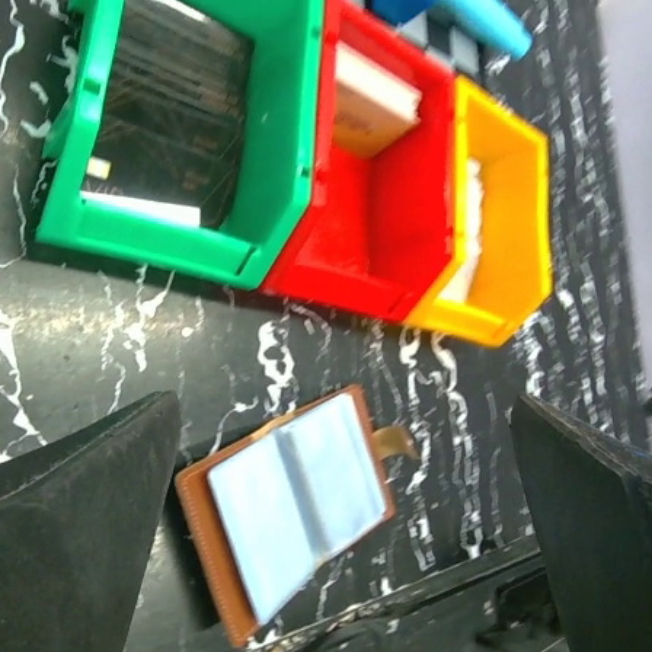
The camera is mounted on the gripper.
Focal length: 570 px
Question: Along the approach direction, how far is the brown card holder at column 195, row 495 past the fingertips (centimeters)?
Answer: 5.1 cm

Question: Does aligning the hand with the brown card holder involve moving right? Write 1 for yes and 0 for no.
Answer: 0

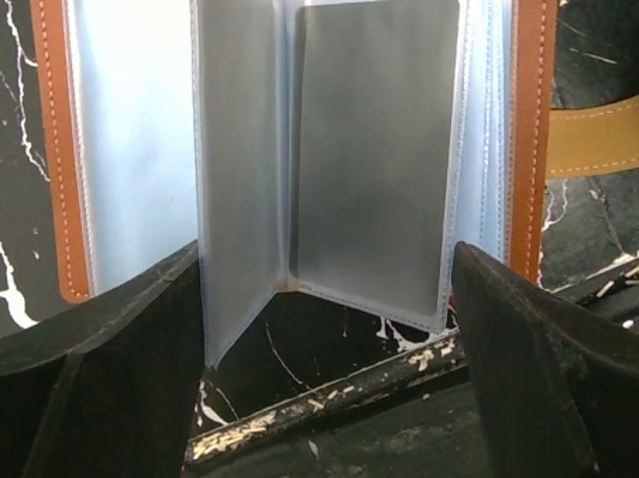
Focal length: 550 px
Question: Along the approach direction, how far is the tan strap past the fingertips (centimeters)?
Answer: 4.0 cm

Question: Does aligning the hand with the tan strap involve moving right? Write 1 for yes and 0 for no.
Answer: 1

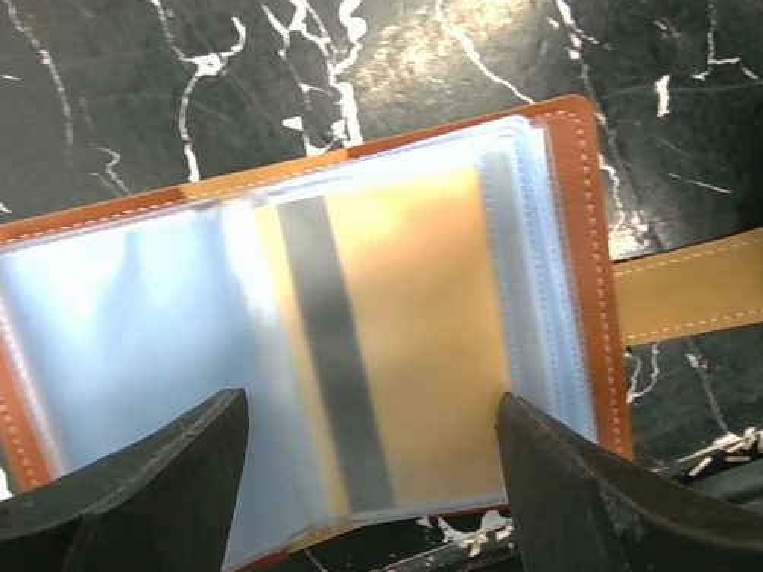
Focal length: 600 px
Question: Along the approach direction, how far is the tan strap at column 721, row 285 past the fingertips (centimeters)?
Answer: 1.9 cm

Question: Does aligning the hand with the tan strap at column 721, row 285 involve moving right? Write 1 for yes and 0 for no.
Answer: 1

